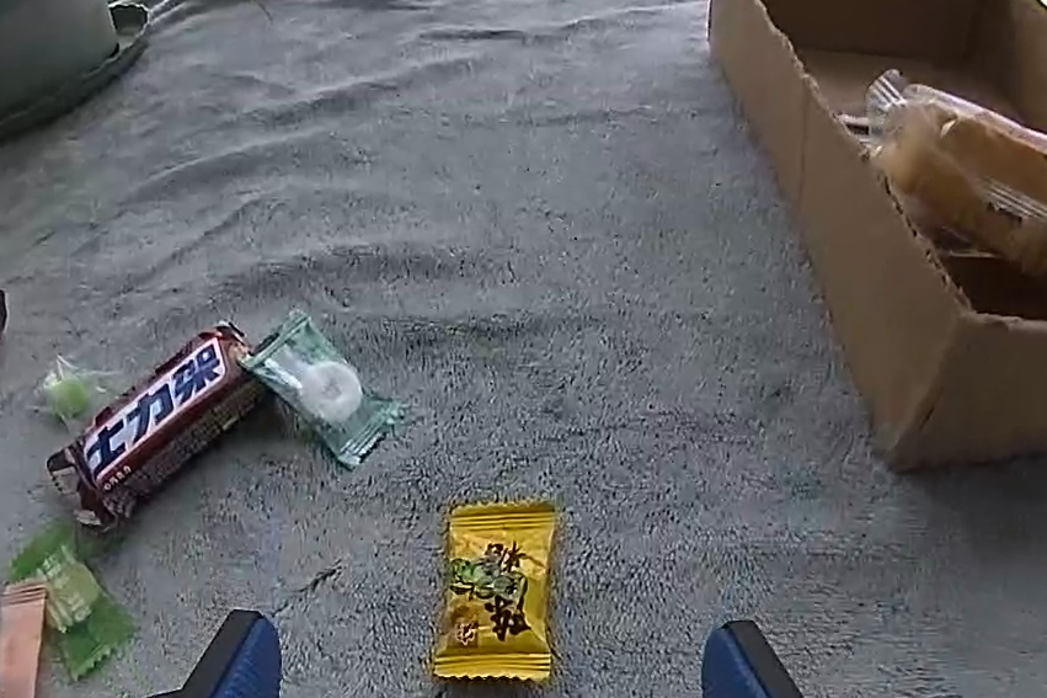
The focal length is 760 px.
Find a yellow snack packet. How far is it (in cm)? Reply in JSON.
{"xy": [490, 624], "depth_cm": 17.1}
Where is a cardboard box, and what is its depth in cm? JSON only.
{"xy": [955, 381], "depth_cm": 15.7}
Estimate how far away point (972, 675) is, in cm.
15.5
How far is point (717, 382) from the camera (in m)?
0.21
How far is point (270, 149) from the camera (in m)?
0.30
